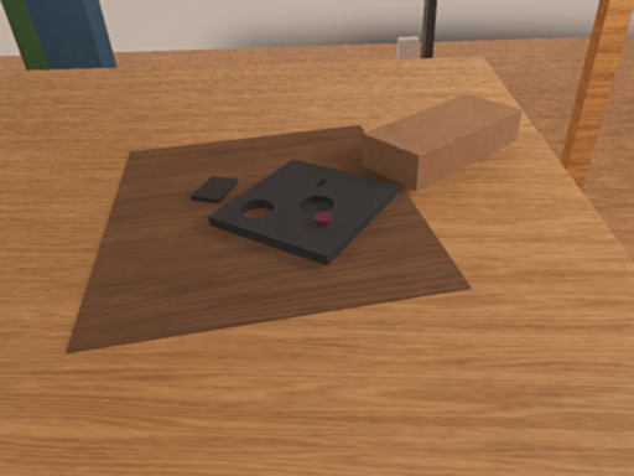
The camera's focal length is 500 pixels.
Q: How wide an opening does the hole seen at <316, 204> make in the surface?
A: 3.7 cm.
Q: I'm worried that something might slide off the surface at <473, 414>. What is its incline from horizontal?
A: 0 deg.
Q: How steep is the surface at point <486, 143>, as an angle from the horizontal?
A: 90 deg.
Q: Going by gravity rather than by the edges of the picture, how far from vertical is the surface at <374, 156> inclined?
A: 0 deg.
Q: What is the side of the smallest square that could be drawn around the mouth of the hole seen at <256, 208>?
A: 3.7 cm.
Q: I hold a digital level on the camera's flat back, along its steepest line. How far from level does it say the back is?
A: 56 deg.
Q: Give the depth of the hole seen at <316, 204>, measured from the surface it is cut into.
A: 0.8 cm.
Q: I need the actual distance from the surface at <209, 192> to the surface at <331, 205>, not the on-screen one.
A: 14.1 cm.
